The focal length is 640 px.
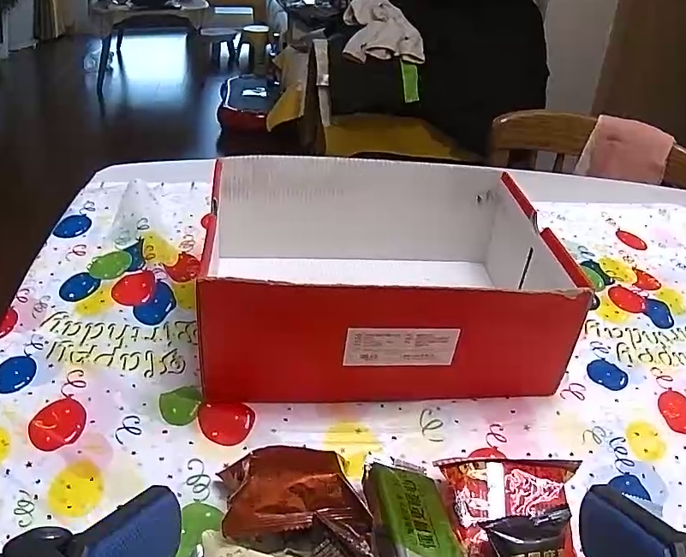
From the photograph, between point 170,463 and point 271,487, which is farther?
point 170,463

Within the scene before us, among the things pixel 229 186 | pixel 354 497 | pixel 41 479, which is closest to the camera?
pixel 354 497

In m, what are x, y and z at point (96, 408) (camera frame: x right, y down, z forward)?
(-0.185, 0.093, 0.446)

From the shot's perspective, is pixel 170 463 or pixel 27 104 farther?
pixel 27 104

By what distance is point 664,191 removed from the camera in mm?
928

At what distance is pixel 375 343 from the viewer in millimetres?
445

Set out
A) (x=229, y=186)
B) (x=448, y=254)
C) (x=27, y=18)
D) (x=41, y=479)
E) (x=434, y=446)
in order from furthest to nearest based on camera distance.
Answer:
(x=27, y=18) > (x=448, y=254) > (x=229, y=186) > (x=434, y=446) > (x=41, y=479)

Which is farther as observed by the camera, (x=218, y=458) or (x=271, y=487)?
(x=218, y=458)

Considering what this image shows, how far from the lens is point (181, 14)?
130.51 inches

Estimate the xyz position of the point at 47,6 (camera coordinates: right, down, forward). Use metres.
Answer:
(-2.281, -2.133, 4.261)

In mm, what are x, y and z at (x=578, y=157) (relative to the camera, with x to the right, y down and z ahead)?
(443, -236, 1150)

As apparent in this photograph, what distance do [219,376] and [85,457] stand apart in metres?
0.113

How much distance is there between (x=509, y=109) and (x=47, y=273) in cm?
196.2

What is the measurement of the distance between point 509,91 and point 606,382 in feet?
6.098

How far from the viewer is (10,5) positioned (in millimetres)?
3953

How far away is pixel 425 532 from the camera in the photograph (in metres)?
0.346

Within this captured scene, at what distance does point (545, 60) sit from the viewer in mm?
2226

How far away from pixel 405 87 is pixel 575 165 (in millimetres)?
1104

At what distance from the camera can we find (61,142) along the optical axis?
275.9 cm

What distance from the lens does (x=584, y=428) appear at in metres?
0.474

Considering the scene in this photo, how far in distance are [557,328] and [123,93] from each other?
11.052ft

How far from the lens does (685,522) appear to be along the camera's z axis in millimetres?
394

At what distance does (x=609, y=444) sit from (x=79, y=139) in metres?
2.853
